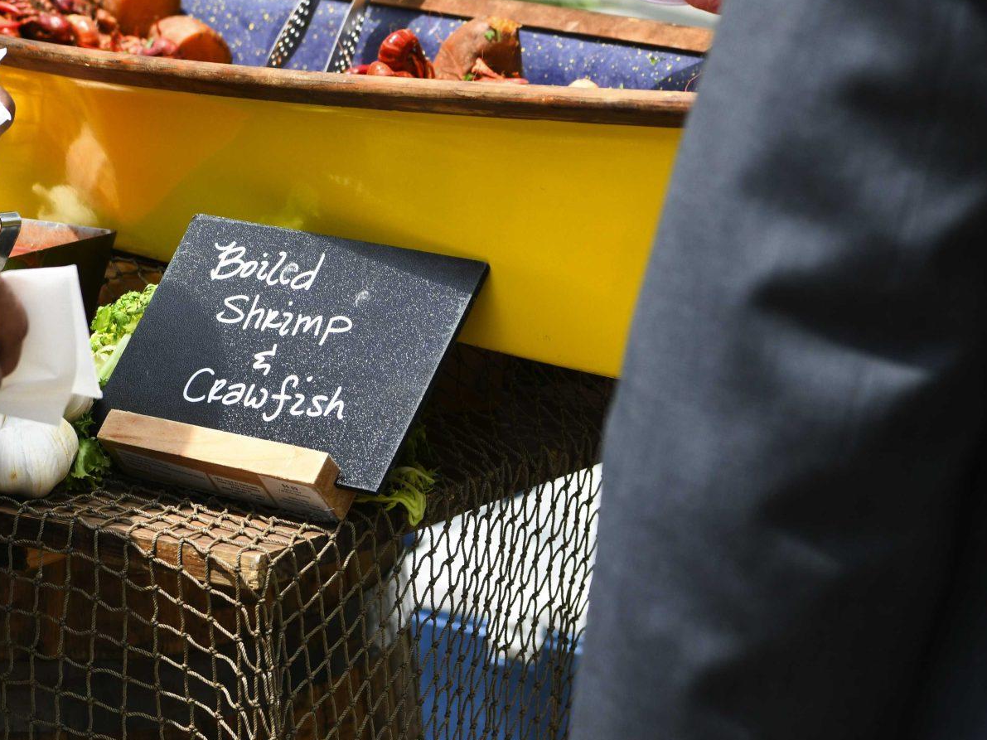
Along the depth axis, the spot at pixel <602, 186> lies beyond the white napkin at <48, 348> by 0.3 m.
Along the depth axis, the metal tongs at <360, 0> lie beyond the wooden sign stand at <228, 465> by 0.6 m.
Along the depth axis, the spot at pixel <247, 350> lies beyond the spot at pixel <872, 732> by 0.7 m.
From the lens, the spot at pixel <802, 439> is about 1.3 m away.
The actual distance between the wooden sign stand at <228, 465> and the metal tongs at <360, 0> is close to 0.7 m.
